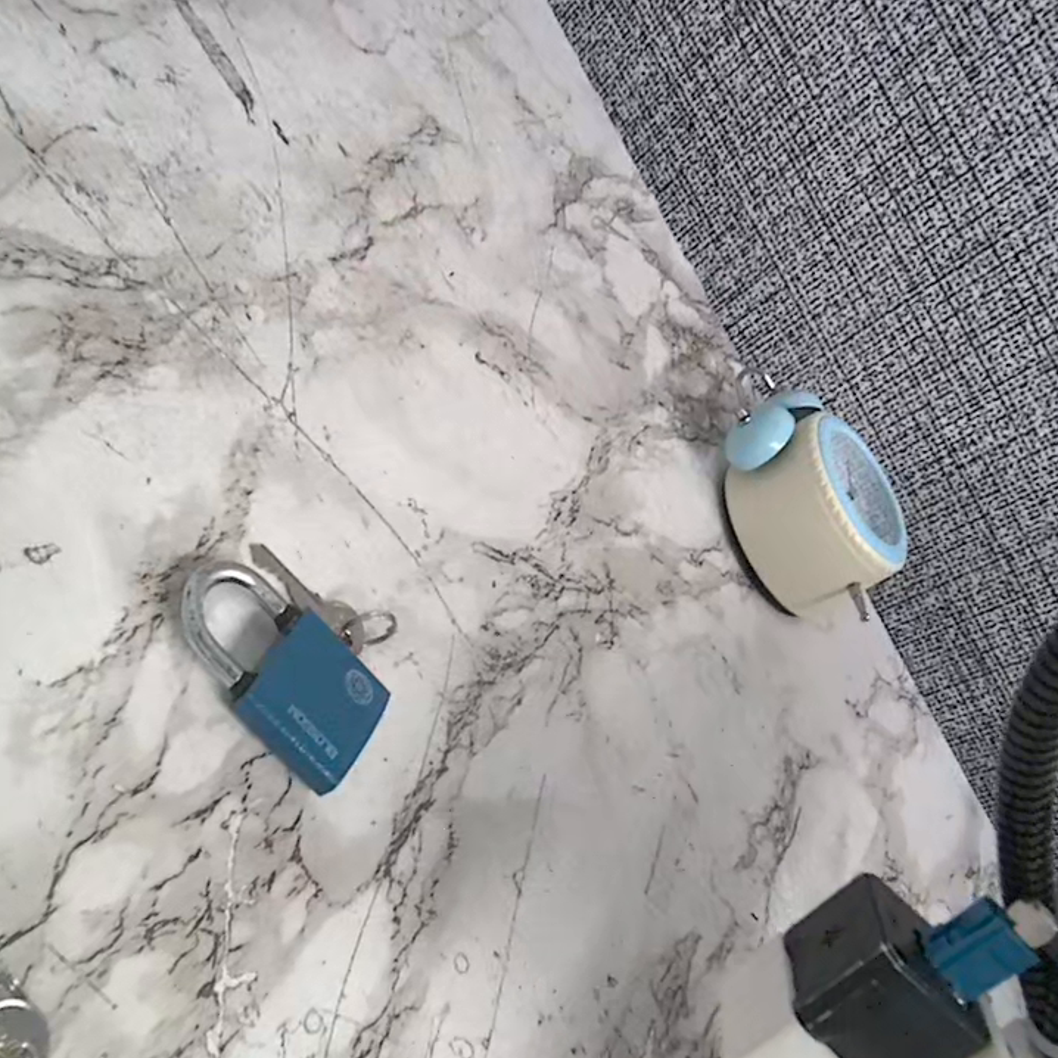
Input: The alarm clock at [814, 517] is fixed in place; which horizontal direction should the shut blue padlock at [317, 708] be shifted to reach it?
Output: Right
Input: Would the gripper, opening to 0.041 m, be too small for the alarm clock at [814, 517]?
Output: Yes
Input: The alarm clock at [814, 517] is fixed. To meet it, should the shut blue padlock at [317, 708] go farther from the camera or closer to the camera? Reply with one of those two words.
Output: Farther
